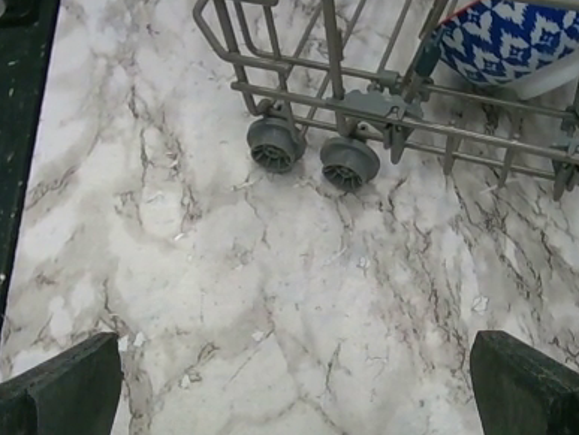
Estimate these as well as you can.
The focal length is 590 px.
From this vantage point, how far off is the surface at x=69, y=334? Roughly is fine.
13 inches.
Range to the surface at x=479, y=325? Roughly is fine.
12 inches.
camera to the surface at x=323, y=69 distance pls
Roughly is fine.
15 inches.
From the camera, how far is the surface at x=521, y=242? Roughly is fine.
13 inches.
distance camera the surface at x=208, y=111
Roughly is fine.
16 inches.
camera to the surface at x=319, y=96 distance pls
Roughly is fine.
15 inches.
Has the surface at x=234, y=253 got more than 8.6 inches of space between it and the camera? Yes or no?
Yes.
